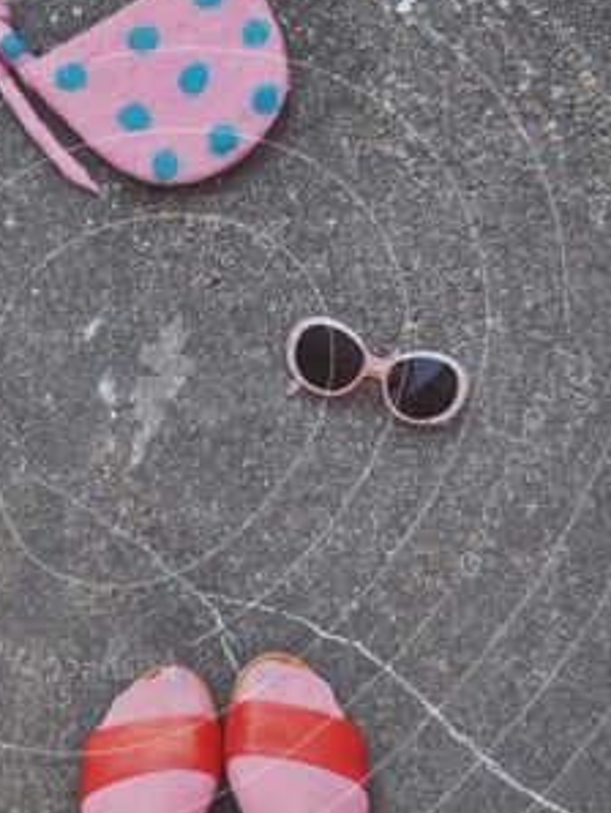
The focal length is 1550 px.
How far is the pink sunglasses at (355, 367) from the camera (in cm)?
155.8
